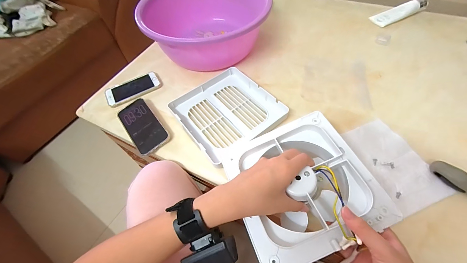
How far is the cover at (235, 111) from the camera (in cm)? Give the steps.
Edge pixels: (196, 144), (267, 91)
True size across the line of sight ~ 20.5 cm
Apparent size = sqrt((267 - 196)**2 + (144 - 91)**2) = 89 px
Focal length ~ 210 px
Distance = focal length * true size / apparent size = 210 * 20.5 / 89 = 48.4 cm
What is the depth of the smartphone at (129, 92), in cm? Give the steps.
Edge pixels: (106, 100), (158, 77)
True size across the line of sight ~ 15.4 cm
Apparent size = sqrt((158 - 106)**2 + (100 - 77)**2) = 57 px
Distance = focal length * true size / apparent size = 210 * 15.4 / 57 = 56.7 cm
